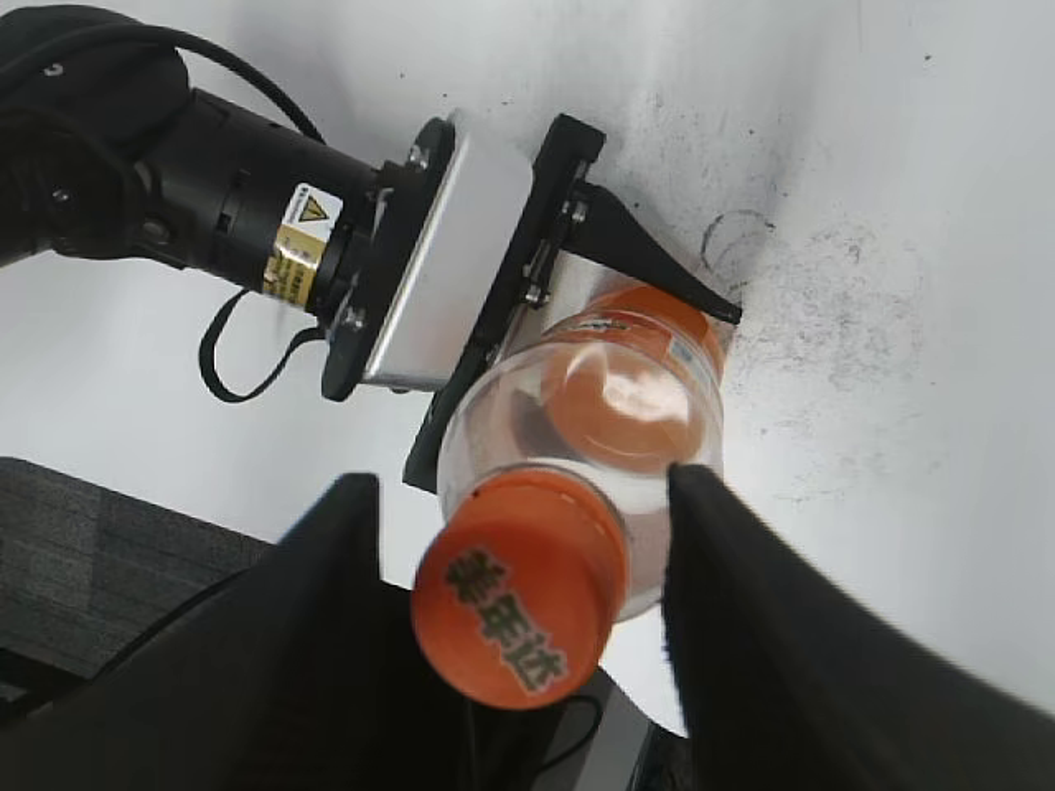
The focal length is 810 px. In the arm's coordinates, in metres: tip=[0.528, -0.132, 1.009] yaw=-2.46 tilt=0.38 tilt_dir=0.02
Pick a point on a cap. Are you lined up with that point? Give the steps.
Cap: at (520, 602)
Spot straight below the gripper: (523, 533)
Offset right in the picture ~ 0.004 m
Offset up in the picture ~ -0.002 m
Picture right, in the arm's axes = (cos(yaw), sin(yaw)) = (cos(-2.46), sin(-2.46)) = (-0.777, -0.630)
Picture up, in the arm's axes = (-sin(yaw), cos(yaw)) = (0.630, -0.777)
Move = offset right * picture right + offset up * picture up = 0.004 * (-0.777, -0.630) + (-0.002) * (0.630, -0.777) = (-0.004, -0.001) m
Goal = tip + move = (0.528, -0.132) + (-0.004, -0.001) = (0.524, -0.133) m
Length of the move = sqrt((-0.004)**2 + (-0.001)**2) = 0.004 m
Lined up (within 0.02 m)? 0.004 < 0.02, so yes
